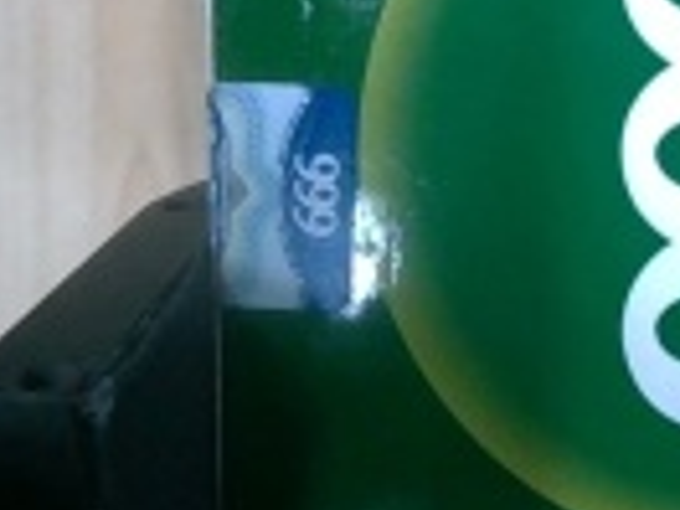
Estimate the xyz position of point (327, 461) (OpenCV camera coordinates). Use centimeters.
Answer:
(0.0, 1.2, 7.1)

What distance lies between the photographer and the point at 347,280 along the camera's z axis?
0.07 metres

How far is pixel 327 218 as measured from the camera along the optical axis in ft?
0.23

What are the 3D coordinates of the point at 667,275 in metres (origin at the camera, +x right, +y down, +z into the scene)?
(0.019, 0.001, 0.064)

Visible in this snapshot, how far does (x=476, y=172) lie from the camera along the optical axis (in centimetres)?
6.6

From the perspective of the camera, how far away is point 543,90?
0.211ft

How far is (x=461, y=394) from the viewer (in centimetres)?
6.8

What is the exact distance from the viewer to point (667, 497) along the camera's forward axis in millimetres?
66

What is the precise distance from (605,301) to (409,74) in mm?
18

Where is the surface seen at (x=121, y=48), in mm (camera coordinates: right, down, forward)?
(-55, -54, 312)

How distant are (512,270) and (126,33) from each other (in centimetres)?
26.0

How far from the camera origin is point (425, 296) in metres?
0.07

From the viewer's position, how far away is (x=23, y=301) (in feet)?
1.06

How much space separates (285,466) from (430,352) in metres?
0.01

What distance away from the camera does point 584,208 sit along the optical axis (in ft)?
0.21
